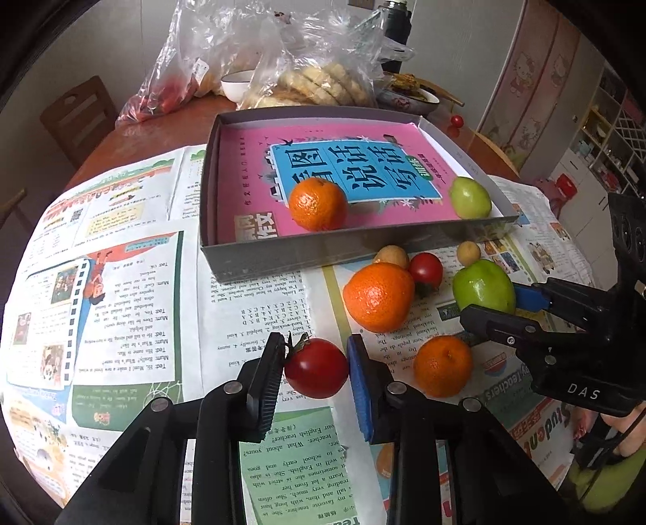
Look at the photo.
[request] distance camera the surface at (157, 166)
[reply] 242 mm.
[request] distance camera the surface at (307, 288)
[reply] 172 mm.
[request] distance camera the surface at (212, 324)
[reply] 150 mm.
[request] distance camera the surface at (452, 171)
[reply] 274 mm.
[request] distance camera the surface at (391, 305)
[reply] 132 mm.
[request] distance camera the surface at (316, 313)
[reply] 162 mm.
